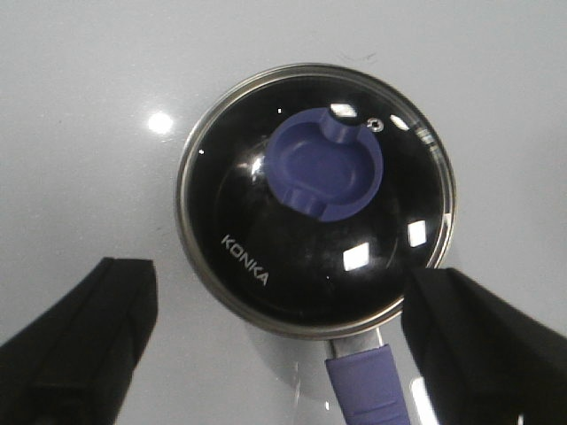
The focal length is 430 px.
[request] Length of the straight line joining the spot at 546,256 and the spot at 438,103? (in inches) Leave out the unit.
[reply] 6.1
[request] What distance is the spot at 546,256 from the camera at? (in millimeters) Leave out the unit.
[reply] 352
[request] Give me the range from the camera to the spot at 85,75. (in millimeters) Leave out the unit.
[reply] 388
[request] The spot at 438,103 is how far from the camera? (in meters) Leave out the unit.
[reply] 0.386
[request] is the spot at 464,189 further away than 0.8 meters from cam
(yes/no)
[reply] no
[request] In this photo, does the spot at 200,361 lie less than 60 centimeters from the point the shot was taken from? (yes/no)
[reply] yes
